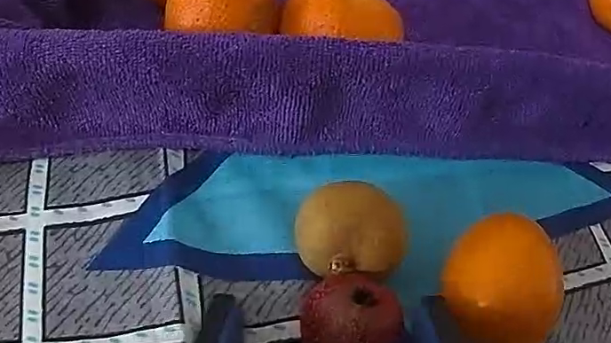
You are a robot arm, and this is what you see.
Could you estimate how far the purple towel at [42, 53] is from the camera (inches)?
about 4.9 in

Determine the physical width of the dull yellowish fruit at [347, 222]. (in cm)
about 2.6 cm

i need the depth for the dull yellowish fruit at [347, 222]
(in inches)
about 4.9 in

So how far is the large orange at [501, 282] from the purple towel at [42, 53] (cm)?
about 12.5 cm

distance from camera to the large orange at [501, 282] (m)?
about 0.115 m

